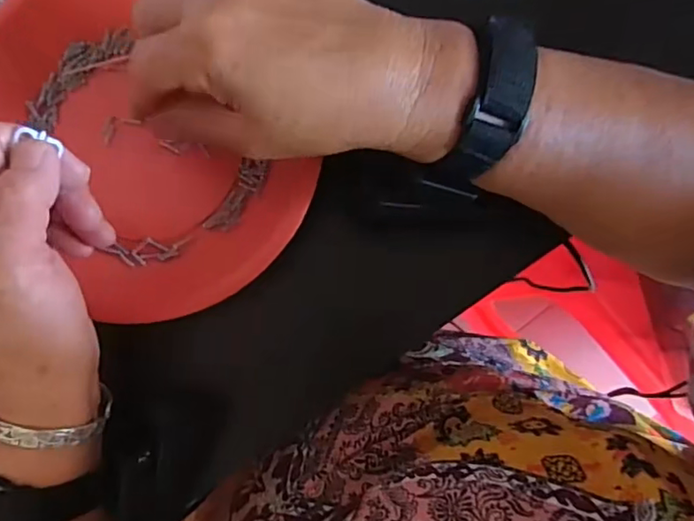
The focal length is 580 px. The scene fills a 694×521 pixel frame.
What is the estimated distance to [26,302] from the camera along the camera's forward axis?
19.9 centimetres

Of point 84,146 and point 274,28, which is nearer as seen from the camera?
point 274,28

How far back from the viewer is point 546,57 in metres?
0.259

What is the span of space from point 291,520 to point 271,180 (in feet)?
0.588

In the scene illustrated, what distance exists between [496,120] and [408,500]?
16.3 centimetres

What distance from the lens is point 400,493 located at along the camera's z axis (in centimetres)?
25.4

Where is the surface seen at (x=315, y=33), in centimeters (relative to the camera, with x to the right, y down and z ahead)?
(-1.3, -8.7, 23.0)

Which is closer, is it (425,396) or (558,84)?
(558,84)

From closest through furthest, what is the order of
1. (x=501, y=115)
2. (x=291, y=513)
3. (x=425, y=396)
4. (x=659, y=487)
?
1. (x=659, y=487)
2. (x=501, y=115)
3. (x=291, y=513)
4. (x=425, y=396)

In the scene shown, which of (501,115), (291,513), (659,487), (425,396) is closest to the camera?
(659,487)

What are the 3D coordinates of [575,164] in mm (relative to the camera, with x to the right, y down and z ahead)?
(96, -40, 261)

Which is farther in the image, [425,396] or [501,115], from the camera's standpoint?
[425,396]

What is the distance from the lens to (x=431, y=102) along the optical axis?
24.3 cm

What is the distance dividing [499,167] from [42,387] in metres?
0.211

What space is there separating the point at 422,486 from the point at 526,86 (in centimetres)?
17.2

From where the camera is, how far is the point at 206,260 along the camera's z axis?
0.310 m

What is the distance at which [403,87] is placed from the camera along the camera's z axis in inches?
9.47

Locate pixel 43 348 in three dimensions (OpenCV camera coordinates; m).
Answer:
(-0.115, 0.034, 0.209)

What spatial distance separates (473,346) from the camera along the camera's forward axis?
434 millimetres

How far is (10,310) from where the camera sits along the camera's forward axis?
7.77 inches

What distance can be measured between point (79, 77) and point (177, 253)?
117 mm

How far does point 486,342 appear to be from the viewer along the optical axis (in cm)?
44.1

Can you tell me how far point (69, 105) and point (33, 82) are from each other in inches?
0.86
